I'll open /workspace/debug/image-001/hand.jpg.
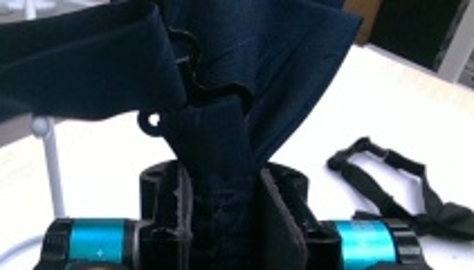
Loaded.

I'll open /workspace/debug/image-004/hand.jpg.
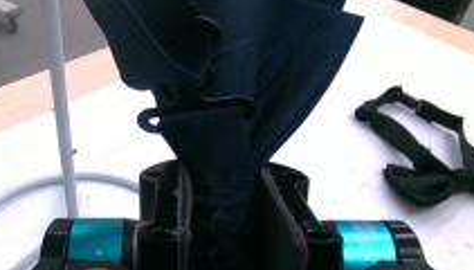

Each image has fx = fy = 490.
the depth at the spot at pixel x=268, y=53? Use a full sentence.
In camera coordinates, the spot at pixel x=268, y=53 has a depth of 9.1 centimetres.
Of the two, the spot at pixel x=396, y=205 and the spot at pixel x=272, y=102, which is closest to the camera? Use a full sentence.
For the spot at pixel x=396, y=205 versus the spot at pixel x=272, y=102, closer to the camera is the spot at pixel x=272, y=102.
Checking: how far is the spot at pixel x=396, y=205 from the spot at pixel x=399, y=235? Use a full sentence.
The Euclidean distance from the spot at pixel x=396, y=205 to the spot at pixel x=399, y=235 measures 27.9 centimetres.
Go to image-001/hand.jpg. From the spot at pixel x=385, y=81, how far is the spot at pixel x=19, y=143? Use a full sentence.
Going straight from the spot at pixel x=385, y=81 to the spot at pixel x=19, y=143 covers 42.6 centimetres.
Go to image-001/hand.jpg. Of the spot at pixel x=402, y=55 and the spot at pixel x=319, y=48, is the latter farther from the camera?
no
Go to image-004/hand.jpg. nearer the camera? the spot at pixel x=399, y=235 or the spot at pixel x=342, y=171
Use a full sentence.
Between the spot at pixel x=399, y=235 and the spot at pixel x=342, y=171, the one that comes first in depth is the spot at pixel x=399, y=235.
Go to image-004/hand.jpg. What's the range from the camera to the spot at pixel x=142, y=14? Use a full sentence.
The spot at pixel x=142, y=14 has a depth from the camera of 8.5 centimetres.
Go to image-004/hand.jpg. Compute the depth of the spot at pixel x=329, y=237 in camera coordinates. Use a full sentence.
Looking through the camera, the spot at pixel x=329, y=237 is about 7.7 centimetres away.
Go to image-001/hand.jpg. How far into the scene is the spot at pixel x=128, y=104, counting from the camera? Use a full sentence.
From the look of it, the spot at pixel x=128, y=104 is 8.1 centimetres from the camera.
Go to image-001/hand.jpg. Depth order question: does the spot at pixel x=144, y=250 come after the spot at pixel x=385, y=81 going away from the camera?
no
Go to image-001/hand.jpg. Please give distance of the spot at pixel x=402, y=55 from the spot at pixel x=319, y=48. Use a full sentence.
The real-world distance between the spot at pixel x=402, y=55 and the spot at pixel x=319, y=48 is approximately 226.1 centimetres.
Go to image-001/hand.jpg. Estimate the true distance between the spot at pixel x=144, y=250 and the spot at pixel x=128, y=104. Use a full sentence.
The Euclidean distance from the spot at pixel x=144, y=250 to the spot at pixel x=128, y=104 measures 2.4 centimetres.
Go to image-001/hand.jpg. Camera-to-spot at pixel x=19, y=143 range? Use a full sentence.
Measured from the camera, the spot at pixel x=19, y=143 is 45.1 centimetres away.
